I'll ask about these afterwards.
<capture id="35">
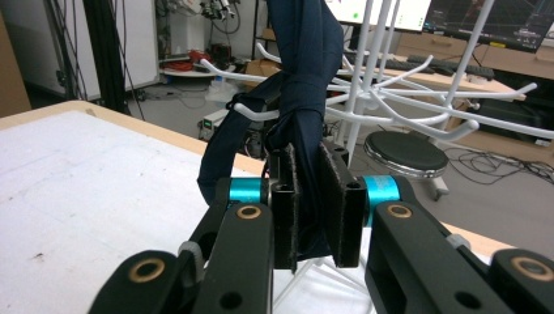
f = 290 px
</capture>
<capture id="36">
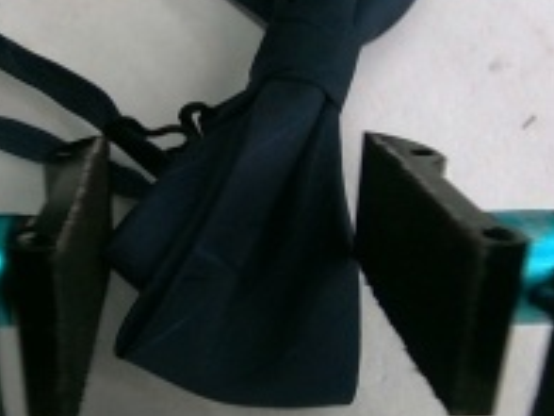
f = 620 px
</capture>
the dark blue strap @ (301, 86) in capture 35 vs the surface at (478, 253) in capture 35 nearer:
the dark blue strap @ (301, 86) in capture 35
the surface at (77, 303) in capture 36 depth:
73mm
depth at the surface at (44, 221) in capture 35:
314mm
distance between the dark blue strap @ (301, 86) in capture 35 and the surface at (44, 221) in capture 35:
349mm
